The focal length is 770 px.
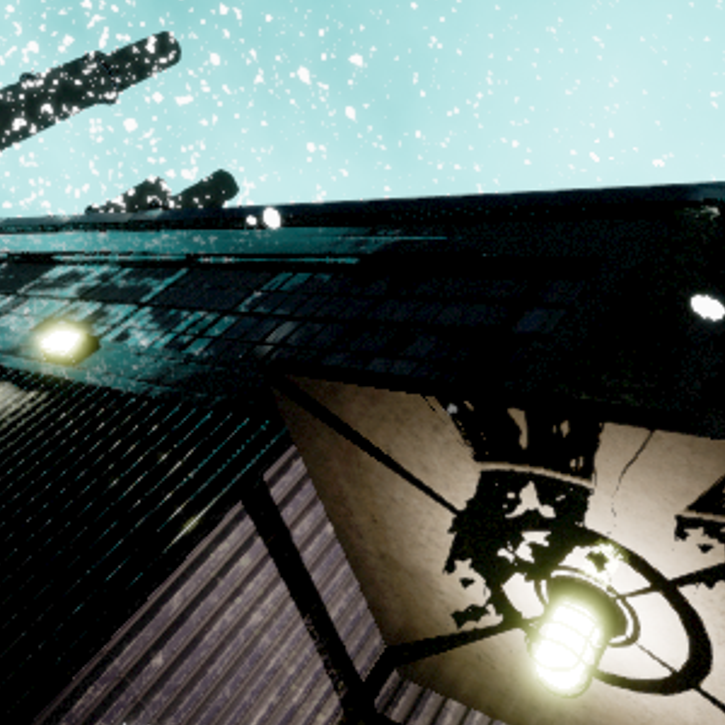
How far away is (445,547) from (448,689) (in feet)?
4.75

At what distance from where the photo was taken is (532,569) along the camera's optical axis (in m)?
3.03

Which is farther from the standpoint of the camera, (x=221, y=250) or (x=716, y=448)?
(x=221, y=250)

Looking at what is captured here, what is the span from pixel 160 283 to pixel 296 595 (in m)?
4.13

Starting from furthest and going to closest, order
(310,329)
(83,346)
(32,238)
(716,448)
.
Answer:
(32,238)
(83,346)
(310,329)
(716,448)

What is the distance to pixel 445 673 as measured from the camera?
499 cm

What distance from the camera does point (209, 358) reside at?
563 centimetres

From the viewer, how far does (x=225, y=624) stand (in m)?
4.16

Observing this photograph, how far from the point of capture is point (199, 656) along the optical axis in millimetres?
4048

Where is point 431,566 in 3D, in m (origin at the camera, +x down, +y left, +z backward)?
(1.08, -0.37, -4.34)

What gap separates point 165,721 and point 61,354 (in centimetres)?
335

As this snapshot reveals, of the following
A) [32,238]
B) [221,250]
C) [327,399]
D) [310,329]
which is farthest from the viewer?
[32,238]

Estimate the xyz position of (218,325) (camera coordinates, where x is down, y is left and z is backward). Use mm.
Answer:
(-331, 1198, -6431)

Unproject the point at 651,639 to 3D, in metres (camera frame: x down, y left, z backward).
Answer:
(1.20, -1.27, -3.61)

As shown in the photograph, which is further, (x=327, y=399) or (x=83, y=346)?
(x=83, y=346)

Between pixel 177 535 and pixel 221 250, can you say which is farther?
pixel 221 250

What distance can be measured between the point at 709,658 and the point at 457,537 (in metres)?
1.20

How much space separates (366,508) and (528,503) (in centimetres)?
112

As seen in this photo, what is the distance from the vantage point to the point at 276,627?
4.46 meters

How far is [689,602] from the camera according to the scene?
3.31 meters

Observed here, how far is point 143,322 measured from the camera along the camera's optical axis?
7000 mm

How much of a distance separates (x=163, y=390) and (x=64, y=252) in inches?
187

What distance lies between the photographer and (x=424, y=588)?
178 inches
